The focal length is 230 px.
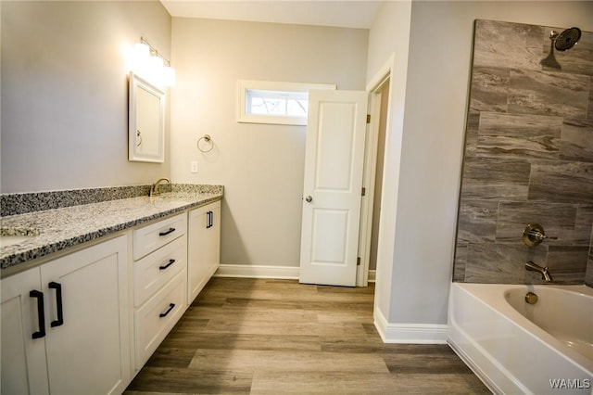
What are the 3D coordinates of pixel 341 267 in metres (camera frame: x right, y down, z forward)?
(0.47, 0.74, 2.45)

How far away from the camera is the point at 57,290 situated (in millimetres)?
752

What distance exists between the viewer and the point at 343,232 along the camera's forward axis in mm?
2434

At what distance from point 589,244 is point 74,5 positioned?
371 cm

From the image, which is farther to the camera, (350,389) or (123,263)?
(350,389)

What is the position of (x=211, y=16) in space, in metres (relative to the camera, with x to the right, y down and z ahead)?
(-0.85, -1.81, 2.33)

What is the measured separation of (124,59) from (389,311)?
8.95 ft

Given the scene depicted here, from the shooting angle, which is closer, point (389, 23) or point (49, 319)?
point (49, 319)

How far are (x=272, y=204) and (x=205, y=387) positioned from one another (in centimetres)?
164

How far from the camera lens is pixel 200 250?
6.42 ft

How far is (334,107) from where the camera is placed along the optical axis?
2.31 metres

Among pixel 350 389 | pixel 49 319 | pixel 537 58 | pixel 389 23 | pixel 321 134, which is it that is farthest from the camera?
pixel 321 134

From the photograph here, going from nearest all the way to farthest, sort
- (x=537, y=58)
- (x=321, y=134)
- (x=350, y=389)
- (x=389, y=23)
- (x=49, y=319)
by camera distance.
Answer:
(x=49, y=319) < (x=350, y=389) < (x=537, y=58) < (x=389, y=23) < (x=321, y=134)

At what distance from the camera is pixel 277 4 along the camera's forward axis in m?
2.12

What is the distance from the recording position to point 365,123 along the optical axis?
2305 millimetres

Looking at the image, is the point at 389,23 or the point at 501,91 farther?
the point at 389,23

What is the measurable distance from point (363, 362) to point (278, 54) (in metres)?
2.77

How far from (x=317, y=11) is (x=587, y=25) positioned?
1.96m

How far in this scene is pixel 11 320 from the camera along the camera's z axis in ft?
2.11

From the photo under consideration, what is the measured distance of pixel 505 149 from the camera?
156cm

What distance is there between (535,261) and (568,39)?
57.3 inches

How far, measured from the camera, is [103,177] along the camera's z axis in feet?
5.34

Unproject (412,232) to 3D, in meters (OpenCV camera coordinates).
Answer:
(0.80, 0.24, 1.60)
